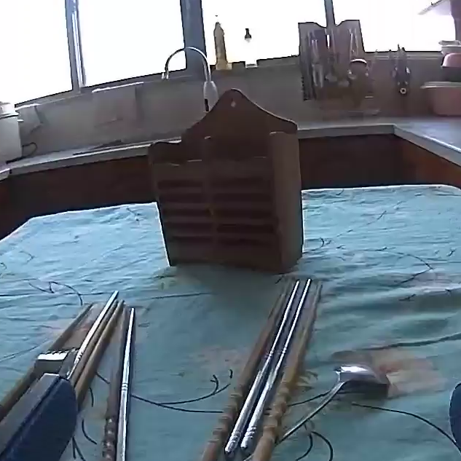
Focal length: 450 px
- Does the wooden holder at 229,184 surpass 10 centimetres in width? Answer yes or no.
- yes
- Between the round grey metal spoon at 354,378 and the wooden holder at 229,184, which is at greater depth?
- the wooden holder
